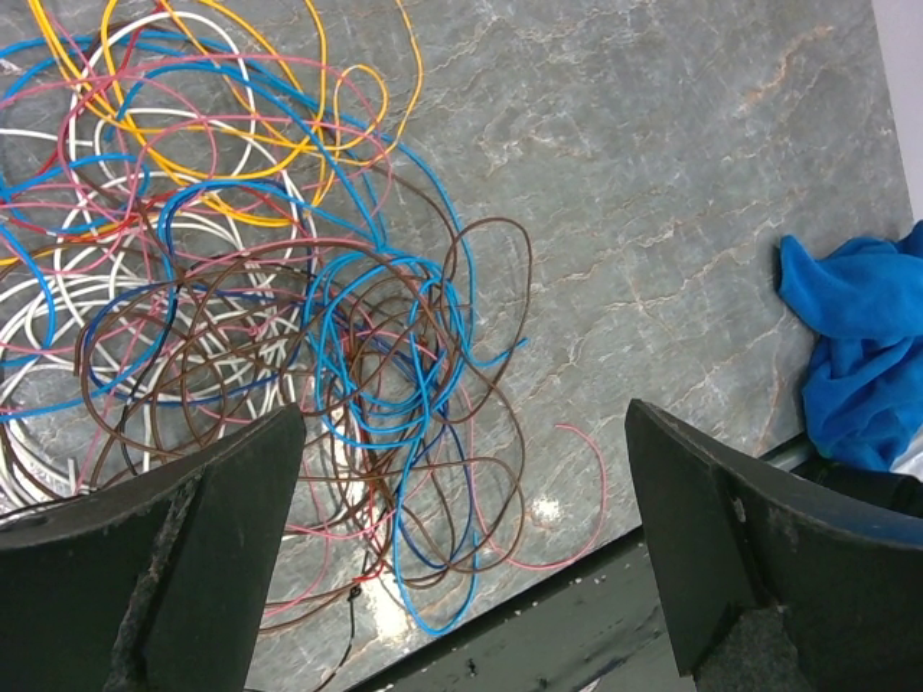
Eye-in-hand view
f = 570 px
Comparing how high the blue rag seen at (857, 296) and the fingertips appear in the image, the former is higher.
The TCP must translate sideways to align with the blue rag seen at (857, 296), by 31.1 centimetres to the right.
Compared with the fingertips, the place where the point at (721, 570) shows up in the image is lower.
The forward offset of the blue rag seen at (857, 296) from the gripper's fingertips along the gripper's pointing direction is 23.4 centimetres.
